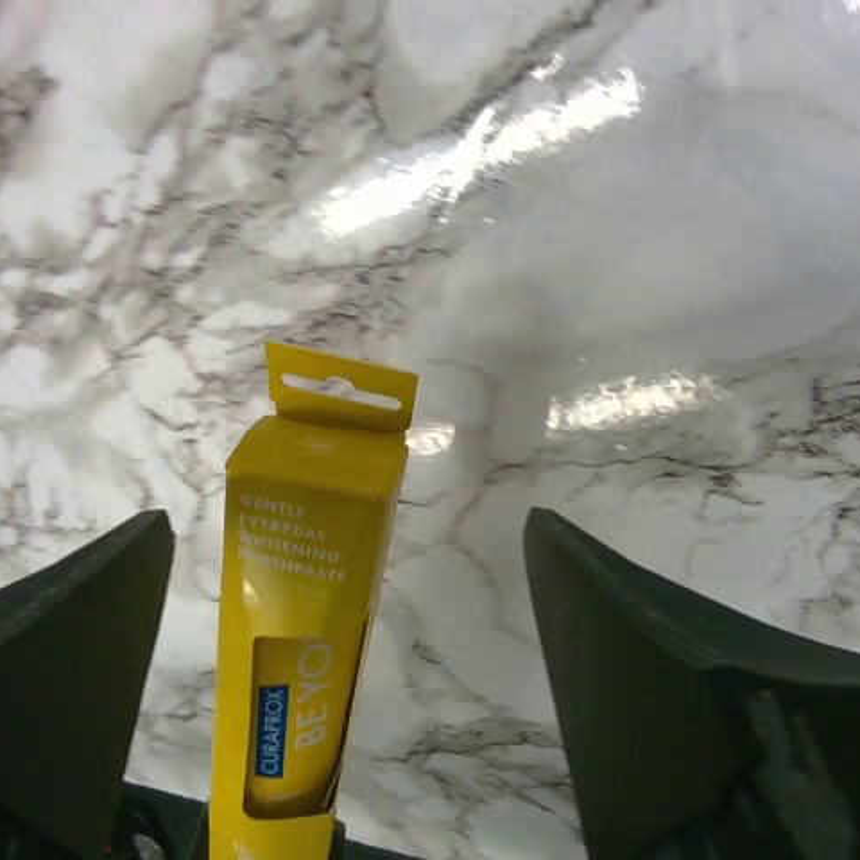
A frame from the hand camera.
<question>Distance from the jaw tips to the yellow carton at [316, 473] along the approach axis in inches?</question>
<answer>Around 0.4 inches.</answer>
